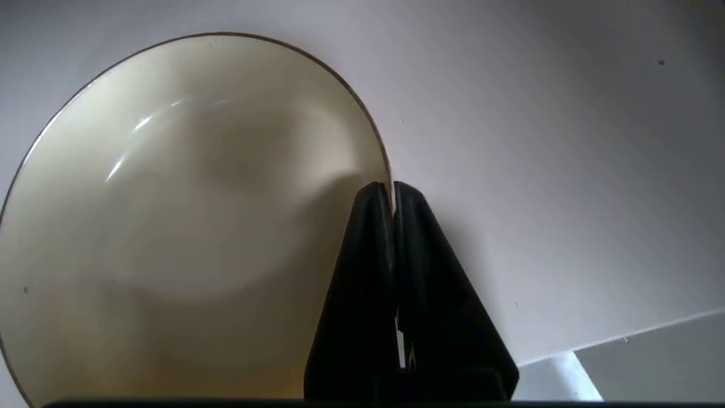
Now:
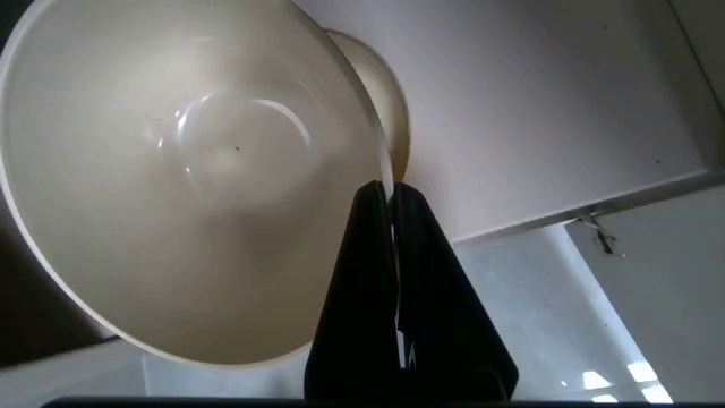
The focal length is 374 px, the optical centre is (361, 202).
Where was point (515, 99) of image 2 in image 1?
[550, 159]
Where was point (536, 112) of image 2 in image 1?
[584, 182]
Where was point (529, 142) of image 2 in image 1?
[577, 230]
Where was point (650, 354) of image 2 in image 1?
out of view
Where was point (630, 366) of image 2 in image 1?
out of view
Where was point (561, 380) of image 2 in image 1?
out of view
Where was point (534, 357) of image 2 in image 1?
out of view
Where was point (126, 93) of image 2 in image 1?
out of view
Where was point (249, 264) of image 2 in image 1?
out of view
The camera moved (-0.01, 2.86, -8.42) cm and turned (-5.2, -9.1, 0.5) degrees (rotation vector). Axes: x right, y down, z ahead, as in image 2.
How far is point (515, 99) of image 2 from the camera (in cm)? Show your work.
In image 1: (550, 159)
Lens distortion: small
With the camera's turn undone = (550, 159) rotated by (5.2, 9.1, -0.5) degrees = (635, 116)
Parallax in x = 635 - 515 = 120 px
Pixels from centre = 635 - 361 = 274 px
Depth = (focal length * move right - pixels from centre * move ahead) / parallax = (374 * (-0.01) - 274 * (-8.42)) / 120 = (-3.74 - (-2307.08)) / 120 = 2303.34 / 120 = 19.2 cm
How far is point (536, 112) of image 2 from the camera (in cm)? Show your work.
In image 1: (584, 182)
Lens distortion: small
With the camera's turn undone = (584, 182) rotated by (5.2, 9.1, -0.5) degrees = (676, 141)
Parallax in x = 676 - 536 = 140 px
Pixels from centre = 676 - 361 = 315 px
Depth = (focal length * move right - pixels from centre * move ahead) / parallax = (374 * (-0.01) - 315 * (-8.42)) / 140 = (-3.74 - (-2652.3)) / 140 = 2648.56 / 140 = 18.9 cm
